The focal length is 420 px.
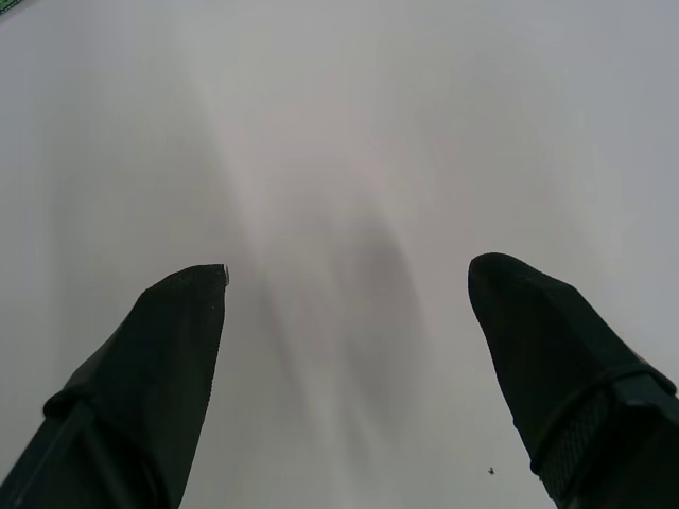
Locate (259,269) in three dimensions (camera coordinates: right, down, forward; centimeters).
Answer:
(-2.6, 0.5, 14.6)

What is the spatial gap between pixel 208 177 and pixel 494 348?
119 millimetres

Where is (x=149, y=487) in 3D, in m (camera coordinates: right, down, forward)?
(-0.028, 0.035, 0.062)

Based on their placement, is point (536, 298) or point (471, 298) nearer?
point (536, 298)

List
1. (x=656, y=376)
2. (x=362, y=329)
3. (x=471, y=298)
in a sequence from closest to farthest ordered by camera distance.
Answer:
(x=656, y=376) → (x=471, y=298) → (x=362, y=329)

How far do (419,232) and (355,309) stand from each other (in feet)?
0.122

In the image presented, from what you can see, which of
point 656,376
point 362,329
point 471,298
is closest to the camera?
point 656,376

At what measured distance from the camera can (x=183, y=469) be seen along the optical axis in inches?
2.72

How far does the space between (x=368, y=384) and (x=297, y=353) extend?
0.97 inches

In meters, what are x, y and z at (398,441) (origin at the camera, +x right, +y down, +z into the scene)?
(0.019, 0.056, 0.125)

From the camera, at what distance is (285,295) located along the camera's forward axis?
143mm

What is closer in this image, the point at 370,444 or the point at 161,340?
the point at 161,340

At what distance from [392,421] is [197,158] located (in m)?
0.118

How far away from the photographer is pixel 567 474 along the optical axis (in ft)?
0.211

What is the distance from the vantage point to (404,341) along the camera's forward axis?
5.43 inches

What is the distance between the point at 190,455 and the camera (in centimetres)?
7.3

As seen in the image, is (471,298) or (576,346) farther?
(471,298)

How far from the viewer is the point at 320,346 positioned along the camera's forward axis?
0.137m

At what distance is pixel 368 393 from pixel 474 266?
0.059 metres

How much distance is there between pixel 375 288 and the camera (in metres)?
0.145

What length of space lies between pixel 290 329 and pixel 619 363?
9.7cm

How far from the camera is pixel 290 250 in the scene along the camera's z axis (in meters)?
0.149

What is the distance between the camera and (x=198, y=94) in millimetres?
174
